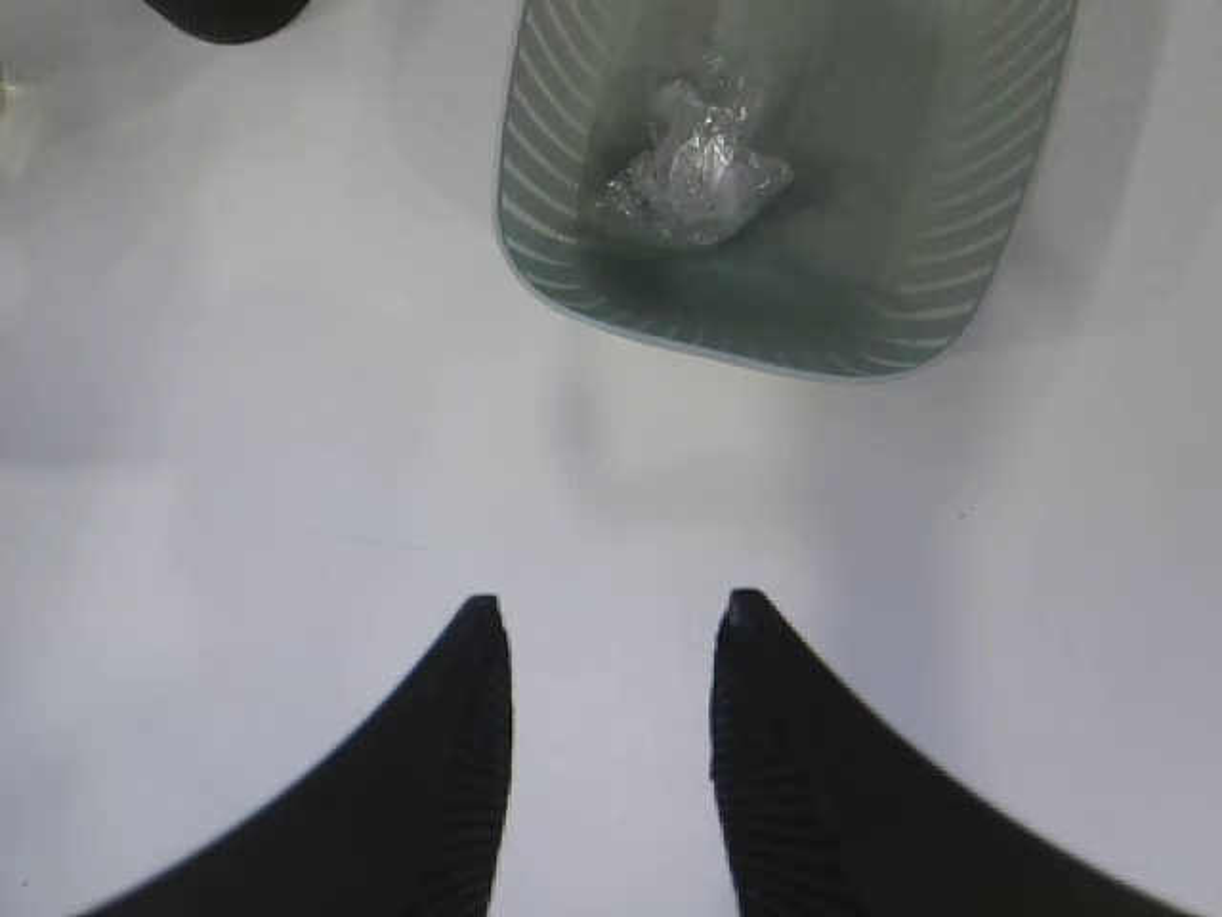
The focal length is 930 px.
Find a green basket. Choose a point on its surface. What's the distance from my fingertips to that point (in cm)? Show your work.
Where the fingertips would meet: at (605, 618), depth ≈ 12.1 cm
Green basket: at (764, 287), depth ≈ 36.0 cm
Ahead = object depth − fingertip depth = 36.0 − 12.1 = 23.9 cm
Right of the fingertips ≈ 5.9 cm
Down from the fingertips ≈ -7.7 cm
Straight-line distance = √(ahead² + right² + down²) = √(23.9² + 5.9² + (-7.7)²) = 25.8 cm
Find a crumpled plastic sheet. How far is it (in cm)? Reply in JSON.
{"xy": [692, 170], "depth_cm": 32.8}
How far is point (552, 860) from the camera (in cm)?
36.7
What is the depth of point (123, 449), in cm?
38.8
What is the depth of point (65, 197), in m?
0.392
